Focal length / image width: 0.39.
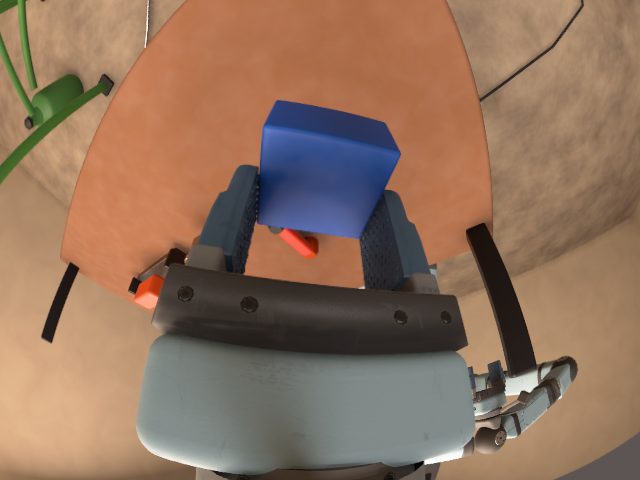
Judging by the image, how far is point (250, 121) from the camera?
0.981 ft

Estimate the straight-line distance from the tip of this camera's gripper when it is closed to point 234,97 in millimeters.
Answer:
240

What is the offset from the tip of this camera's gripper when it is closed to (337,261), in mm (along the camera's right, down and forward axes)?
(42, 68, 431)

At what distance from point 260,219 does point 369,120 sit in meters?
0.078

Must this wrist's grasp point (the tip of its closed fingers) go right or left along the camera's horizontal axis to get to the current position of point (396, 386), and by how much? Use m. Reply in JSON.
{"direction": "right", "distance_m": 0.022}

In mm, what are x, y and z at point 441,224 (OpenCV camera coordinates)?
(247, -31, 462)

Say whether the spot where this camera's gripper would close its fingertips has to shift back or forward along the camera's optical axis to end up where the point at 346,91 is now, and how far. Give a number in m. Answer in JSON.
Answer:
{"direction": "forward", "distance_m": 0.139}

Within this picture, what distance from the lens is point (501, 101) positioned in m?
0.910

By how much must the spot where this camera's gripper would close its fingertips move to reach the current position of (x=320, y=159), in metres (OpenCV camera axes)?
(0.003, -0.015, -0.028)

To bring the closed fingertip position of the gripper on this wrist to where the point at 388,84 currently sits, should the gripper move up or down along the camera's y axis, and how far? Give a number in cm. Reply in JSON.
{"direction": "up", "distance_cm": 17.4}

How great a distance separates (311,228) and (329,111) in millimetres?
63

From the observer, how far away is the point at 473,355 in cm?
224.8

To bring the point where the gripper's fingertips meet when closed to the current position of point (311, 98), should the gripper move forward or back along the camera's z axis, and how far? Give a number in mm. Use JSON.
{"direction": "forward", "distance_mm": 147}

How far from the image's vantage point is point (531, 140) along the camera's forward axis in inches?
41.38

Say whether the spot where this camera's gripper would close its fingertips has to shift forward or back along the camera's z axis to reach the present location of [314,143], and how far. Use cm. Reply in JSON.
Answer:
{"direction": "back", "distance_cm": 3.4}

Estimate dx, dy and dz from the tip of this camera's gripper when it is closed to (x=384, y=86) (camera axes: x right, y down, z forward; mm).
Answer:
(83, -172, 131)

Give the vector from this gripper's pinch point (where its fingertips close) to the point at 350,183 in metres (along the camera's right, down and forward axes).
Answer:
(0.017, -0.007, -0.018)

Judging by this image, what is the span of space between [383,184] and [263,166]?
2.18 inches

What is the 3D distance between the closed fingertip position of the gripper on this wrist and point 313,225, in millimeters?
12

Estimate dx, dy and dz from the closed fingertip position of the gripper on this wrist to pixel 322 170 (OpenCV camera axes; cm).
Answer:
(0.4, -1.2, -2.4)
